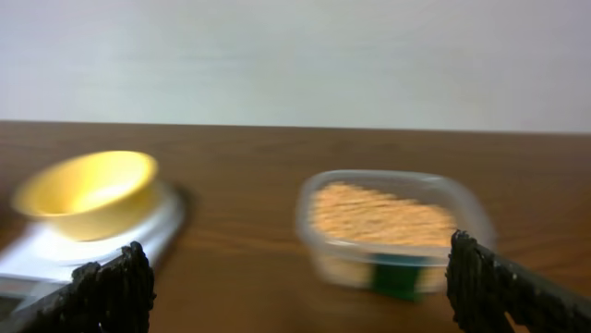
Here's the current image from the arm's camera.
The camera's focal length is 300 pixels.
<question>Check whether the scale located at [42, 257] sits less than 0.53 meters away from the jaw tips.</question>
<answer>Yes</answer>
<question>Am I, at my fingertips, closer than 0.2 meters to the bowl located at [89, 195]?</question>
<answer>No</answer>
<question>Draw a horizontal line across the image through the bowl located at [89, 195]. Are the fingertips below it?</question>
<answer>Yes</answer>
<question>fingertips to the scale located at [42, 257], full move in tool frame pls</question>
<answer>0.257 meters to the left, then 0.141 meters down, then 0.162 meters forward</answer>
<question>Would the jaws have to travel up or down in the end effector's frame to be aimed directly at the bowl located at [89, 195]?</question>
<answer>Down</answer>
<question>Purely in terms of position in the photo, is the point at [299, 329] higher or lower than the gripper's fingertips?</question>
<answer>Lower</answer>
